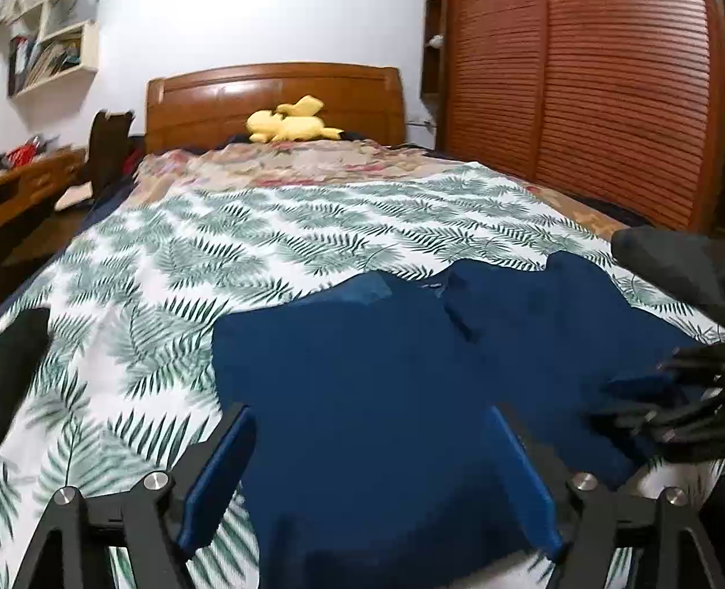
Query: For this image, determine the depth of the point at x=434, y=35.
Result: 164.4 cm.
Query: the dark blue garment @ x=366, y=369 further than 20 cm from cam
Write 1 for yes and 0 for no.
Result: 1
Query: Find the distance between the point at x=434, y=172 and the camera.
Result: 108.3 cm.
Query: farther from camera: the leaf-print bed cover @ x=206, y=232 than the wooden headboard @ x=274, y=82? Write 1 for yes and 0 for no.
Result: 0
